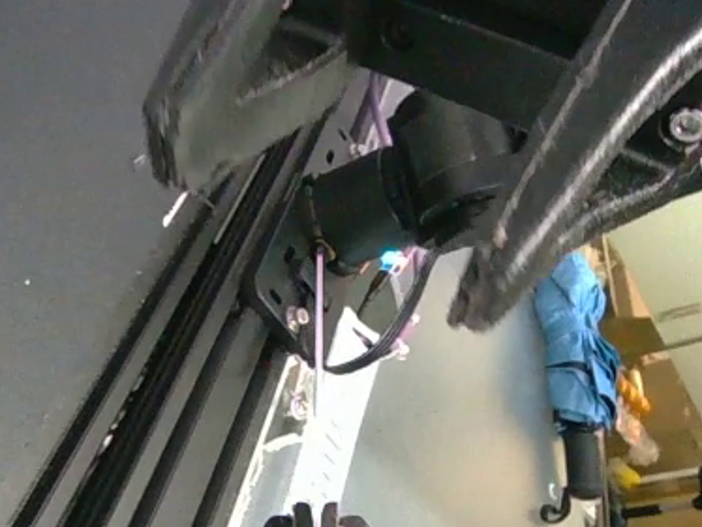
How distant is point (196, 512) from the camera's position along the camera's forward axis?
31.4cm

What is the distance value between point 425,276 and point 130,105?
0.254m

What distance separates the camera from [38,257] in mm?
290

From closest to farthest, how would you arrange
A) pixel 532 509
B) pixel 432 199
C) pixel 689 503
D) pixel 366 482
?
pixel 432 199
pixel 366 482
pixel 532 509
pixel 689 503

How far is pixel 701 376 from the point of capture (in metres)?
3.529

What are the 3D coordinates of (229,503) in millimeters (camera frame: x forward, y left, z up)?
(332, 56, -111)

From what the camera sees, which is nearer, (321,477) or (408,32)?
(408,32)

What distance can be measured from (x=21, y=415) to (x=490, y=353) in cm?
48.8

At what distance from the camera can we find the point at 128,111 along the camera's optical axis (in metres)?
0.365

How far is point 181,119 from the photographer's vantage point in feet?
0.321

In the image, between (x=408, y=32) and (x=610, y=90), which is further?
(x=408, y=32)

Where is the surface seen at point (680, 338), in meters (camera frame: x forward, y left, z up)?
(3.464, -1.519, -0.350)

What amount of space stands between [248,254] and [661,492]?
3.980 m

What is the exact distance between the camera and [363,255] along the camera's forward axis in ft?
1.486

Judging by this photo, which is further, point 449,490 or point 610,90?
point 449,490

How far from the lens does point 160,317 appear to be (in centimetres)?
33.9

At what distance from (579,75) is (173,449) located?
0.268 metres

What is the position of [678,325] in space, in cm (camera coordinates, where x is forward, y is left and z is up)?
(344.1, -149.9, -28.7)

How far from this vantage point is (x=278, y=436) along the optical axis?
37.5cm

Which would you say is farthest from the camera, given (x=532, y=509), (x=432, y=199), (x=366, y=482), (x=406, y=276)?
(x=532, y=509)

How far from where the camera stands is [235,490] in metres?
0.337

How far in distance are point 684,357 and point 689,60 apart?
147.98 inches

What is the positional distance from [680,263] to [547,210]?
3514 mm
